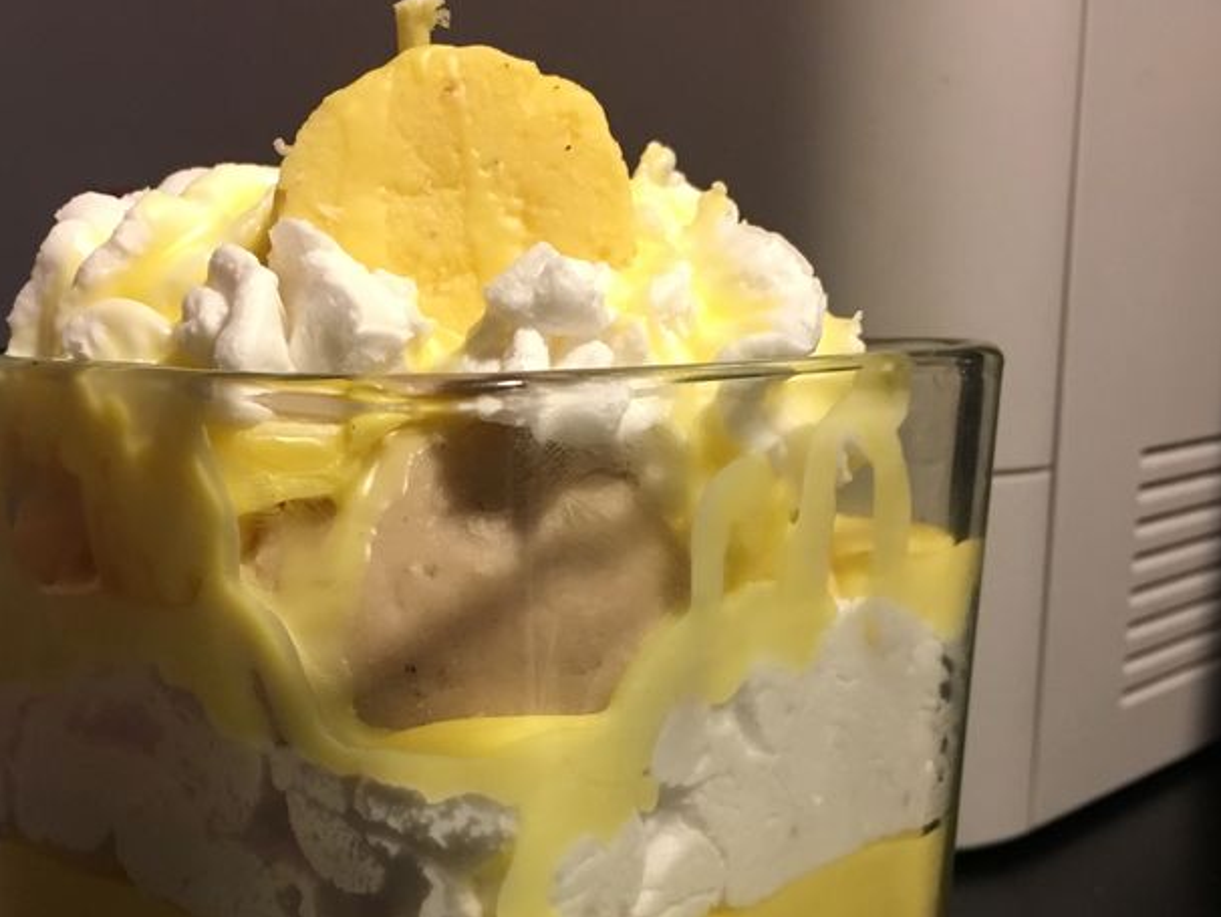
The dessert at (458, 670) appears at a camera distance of 23.3 cm.
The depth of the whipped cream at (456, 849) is 23.2 cm.
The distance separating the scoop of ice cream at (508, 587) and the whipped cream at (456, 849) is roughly 2.4 cm.
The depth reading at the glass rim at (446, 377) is 22.9 cm.
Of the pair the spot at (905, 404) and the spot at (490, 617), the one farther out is the spot at (905, 404).
